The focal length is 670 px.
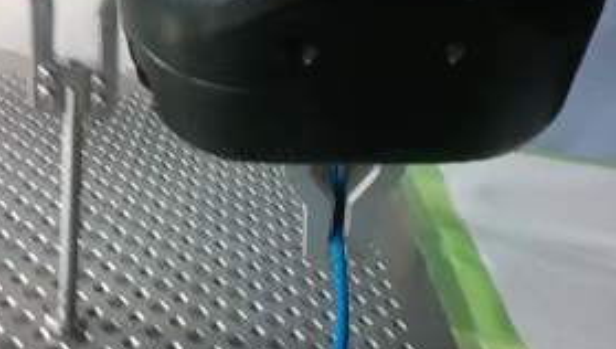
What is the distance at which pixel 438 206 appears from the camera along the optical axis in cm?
52.2

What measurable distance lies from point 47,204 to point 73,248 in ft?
0.41

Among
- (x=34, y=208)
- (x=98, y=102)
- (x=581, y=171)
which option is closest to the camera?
(x=98, y=102)

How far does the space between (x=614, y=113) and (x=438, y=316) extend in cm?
59.5

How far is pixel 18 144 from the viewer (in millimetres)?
468

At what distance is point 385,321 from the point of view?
14.32 inches

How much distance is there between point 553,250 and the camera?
0.50 m

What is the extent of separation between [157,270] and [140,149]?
164 millimetres

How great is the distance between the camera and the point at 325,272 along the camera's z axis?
395 mm

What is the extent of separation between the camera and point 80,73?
0.843ft

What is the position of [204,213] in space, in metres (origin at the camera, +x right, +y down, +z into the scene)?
(-0.067, 0.025, 0.432)

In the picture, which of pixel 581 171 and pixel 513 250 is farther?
pixel 581 171

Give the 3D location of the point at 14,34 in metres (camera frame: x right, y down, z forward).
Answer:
(-0.465, -0.222, 1.069)

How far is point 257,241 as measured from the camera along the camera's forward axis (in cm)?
41.3

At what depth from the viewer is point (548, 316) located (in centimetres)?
41.2

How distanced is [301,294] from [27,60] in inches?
15.77

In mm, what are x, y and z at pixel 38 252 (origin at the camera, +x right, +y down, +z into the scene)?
(-144, 42, 352)

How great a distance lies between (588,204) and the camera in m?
0.61

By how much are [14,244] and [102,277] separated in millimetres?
55

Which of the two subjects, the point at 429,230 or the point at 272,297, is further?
the point at 429,230

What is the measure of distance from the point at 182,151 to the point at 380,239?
169 mm

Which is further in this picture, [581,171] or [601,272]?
[581,171]

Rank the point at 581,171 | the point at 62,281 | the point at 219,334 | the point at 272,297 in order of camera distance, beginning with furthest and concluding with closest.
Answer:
1. the point at 581,171
2. the point at 272,297
3. the point at 219,334
4. the point at 62,281
